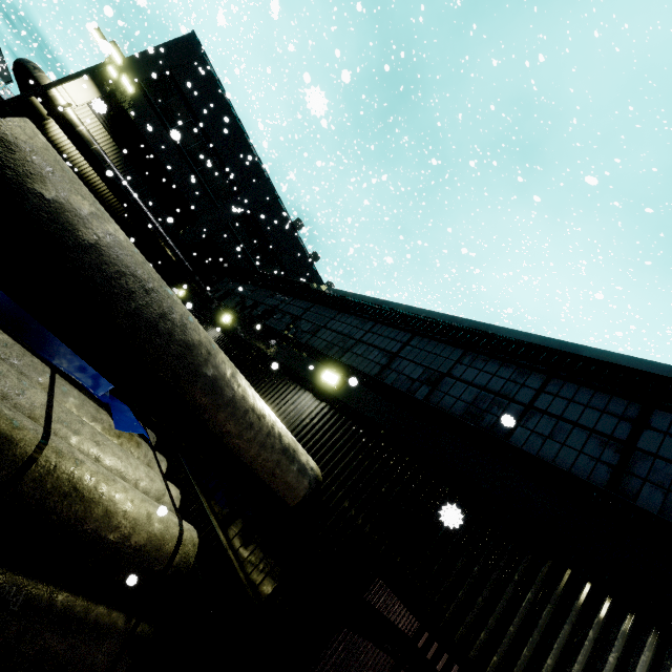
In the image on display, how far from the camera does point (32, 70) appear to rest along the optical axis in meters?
14.4

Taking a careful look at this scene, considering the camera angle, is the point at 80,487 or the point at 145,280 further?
the point at 80,487

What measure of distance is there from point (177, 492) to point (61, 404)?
2489 millimetres

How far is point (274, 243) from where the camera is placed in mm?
24359

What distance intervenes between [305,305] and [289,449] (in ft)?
20.7

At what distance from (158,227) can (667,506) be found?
21.5 metres

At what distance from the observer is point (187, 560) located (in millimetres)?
4895

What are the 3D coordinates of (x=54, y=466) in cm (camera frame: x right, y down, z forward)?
(-311, 144, 370)

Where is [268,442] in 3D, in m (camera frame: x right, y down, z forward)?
(-0.87, 1.38, 4.34)

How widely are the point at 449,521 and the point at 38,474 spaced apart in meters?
4.16

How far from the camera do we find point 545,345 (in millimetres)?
5387

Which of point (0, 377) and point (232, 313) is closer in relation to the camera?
point (0, 377)

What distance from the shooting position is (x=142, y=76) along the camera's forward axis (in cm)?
1745

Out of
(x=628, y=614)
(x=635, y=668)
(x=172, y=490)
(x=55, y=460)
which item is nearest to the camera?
(x=635, y=668)

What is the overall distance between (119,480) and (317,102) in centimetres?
501

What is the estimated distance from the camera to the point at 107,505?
410 cm

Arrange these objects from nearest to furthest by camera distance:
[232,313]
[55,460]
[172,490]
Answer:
[55,460], [172,490], [232,313]

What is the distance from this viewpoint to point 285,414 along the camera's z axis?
688 cm

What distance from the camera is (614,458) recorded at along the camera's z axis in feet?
13.4

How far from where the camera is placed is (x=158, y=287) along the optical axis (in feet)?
10.8

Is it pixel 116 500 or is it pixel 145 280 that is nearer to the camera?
pixel 145 280

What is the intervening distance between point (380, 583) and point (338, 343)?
4998 mm

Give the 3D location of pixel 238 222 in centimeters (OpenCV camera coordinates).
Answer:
(-653, -766, 2258)
